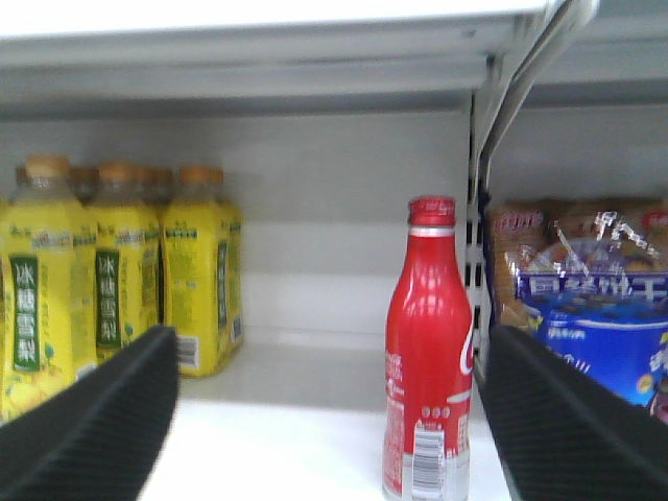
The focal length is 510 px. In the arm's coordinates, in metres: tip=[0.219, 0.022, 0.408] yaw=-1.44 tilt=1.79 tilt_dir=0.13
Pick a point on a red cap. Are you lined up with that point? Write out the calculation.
Red cap: at (430, 211)
Where the gripper would land if it went straight down: below the image
Error right in the image ~ 0.058 m
Error up in the image ~ 0.182 m
Image right, in the arm's axes = (cos(yaw), sin(yaw)) = (cos(-1.44), sin(-1.44)) = (0.130, -0.991)
Image up, in the arm's axes = (-sin(yaw), cos(yaw)) = (0.991, 0.130)
Move = error right * image right + error up * image up = 0.058 * (0.130, -0.991) + 0.182 * (0.991, 0.130) = (0.188, -0.034) m
Target = tip + move = (0.219, 0.022) + (0.188, -0.034) = (0.407, -0.012) m
Distance to move = sqrt(0.188**2 + (-0.034)**2) = 0.191 m
Lined up (within 0.02 m)? 0.191 >= 0.02, so no
